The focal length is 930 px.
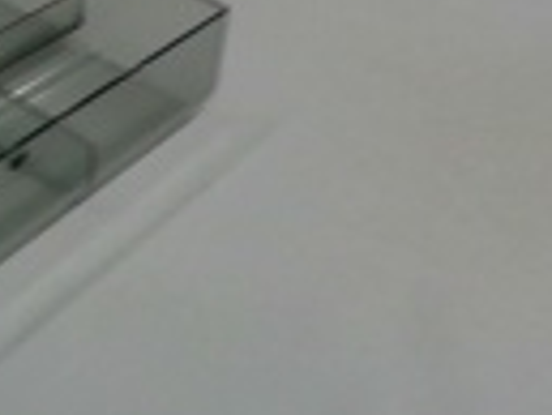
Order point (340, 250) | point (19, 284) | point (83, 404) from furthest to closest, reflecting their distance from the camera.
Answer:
point (340, 250)
point (19, 284)
point (83, 404)

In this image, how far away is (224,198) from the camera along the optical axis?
29.0 cm

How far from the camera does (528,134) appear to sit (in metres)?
0.34

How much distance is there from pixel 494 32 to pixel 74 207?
0.20m

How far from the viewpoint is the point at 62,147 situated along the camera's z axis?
9.68 inches

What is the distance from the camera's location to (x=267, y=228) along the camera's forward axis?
0.930ft

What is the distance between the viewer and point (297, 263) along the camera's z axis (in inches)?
10.87

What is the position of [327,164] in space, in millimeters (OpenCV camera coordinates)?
(17, -15, 309)

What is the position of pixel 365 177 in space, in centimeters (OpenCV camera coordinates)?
(2.9, -1.0, 30.7)

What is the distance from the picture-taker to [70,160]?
10.00 inches

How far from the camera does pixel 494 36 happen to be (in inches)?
15.01

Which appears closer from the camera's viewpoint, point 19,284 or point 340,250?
point 19,284

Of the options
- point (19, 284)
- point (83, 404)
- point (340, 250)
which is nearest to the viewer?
point (83, 404)

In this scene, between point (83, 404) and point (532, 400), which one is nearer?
point (83, 404)

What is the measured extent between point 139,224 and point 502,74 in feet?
0.54

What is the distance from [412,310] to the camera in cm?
27.0

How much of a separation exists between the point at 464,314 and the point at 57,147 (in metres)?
0.12

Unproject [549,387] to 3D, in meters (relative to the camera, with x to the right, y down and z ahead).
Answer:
(0.073, 0.047, 0.260)

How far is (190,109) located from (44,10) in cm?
6.0

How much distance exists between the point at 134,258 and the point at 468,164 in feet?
0.40

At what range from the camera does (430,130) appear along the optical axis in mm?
330

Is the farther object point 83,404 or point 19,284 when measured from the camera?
point 19,284

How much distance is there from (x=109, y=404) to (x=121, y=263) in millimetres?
46
